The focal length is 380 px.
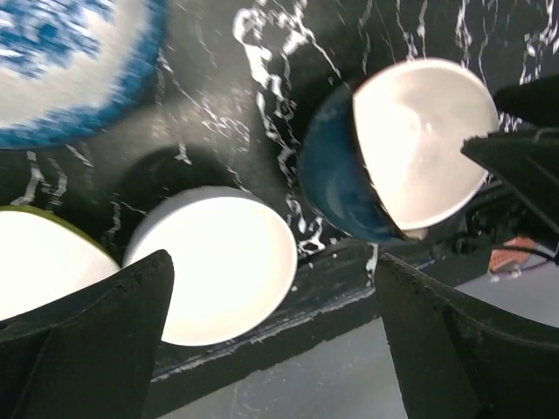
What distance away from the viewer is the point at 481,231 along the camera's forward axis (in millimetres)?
444

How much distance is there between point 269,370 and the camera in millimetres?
420

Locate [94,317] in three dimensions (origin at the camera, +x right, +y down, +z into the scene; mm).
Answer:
(-42, 24, 84)

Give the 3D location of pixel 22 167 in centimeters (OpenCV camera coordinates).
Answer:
(-16.4, -2.7, 23.9)

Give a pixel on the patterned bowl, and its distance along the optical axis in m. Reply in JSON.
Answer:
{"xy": [21, 60], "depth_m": 0.172}

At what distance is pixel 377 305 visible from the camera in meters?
0.439

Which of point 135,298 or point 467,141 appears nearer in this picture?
point 135,298

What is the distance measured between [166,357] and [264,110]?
247 mm

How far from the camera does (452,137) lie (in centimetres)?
27.9

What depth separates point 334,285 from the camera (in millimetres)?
401

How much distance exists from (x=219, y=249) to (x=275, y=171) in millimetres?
83

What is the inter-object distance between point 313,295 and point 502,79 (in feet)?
0.927

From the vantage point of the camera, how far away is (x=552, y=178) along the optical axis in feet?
0.703

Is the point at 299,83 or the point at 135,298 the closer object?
the point at 135,298

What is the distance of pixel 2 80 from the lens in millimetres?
168

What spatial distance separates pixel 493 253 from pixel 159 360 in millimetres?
420

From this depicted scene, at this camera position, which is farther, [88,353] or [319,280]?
[319,280]

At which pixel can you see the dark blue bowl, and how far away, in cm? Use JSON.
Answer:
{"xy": [333, 179], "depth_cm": 23.8}

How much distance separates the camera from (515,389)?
0.196 ft
